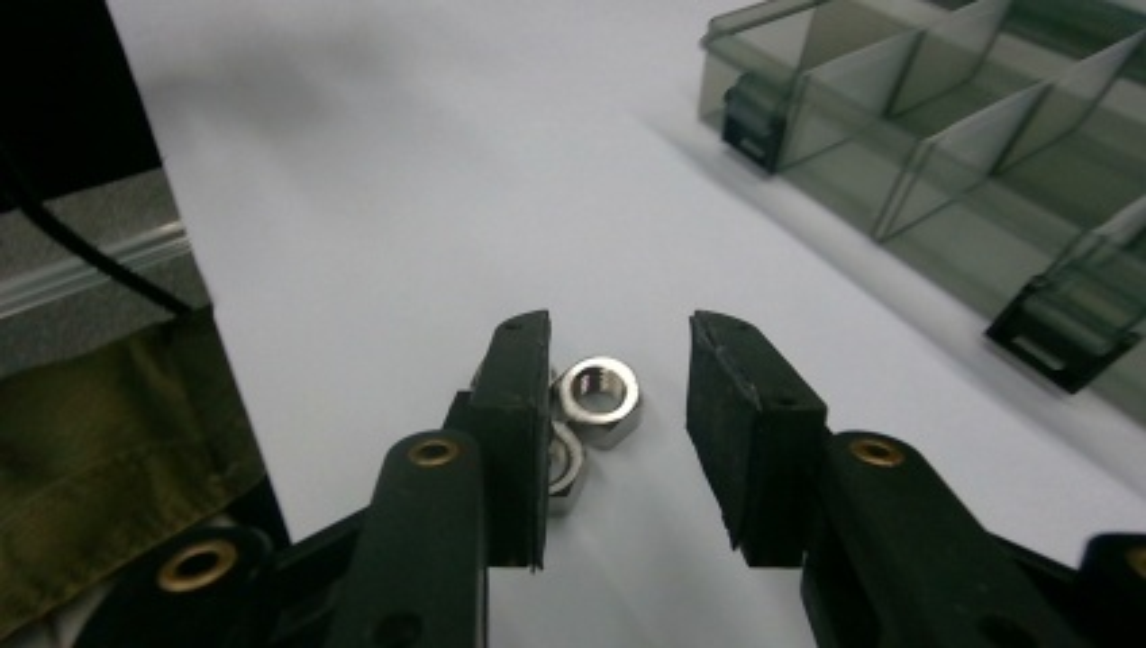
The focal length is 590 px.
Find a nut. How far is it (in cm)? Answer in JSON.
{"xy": [598, 390], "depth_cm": 15.8}
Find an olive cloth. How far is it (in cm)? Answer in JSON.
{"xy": [128, 452], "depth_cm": 18.6}
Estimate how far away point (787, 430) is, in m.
0.074
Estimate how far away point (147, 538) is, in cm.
17.1
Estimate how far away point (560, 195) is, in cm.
22.5
